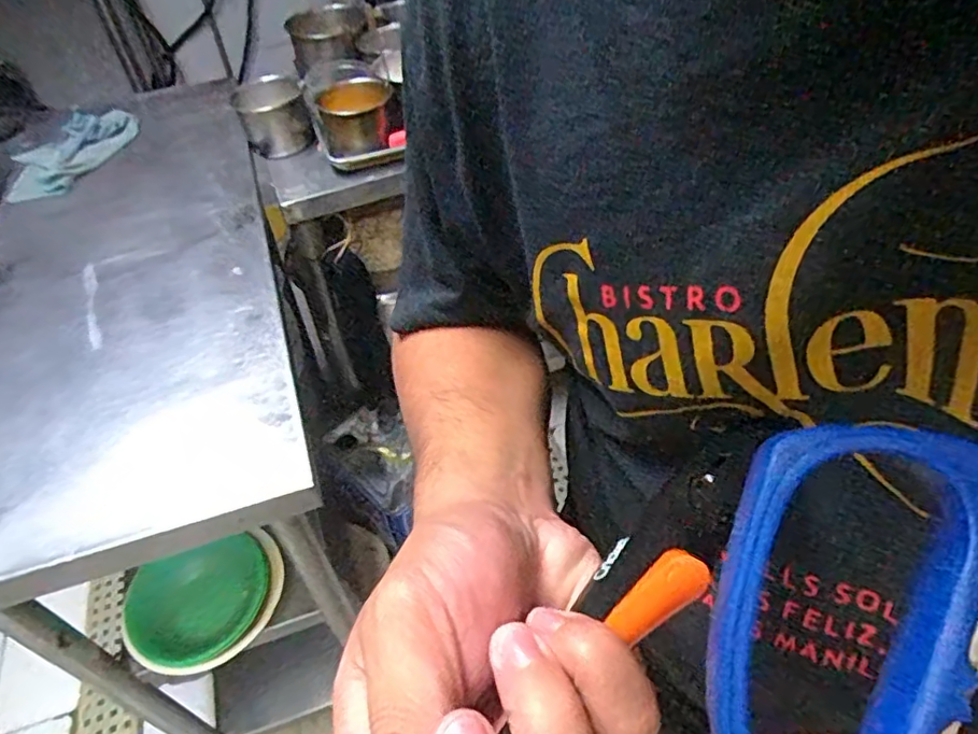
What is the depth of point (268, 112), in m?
0.96
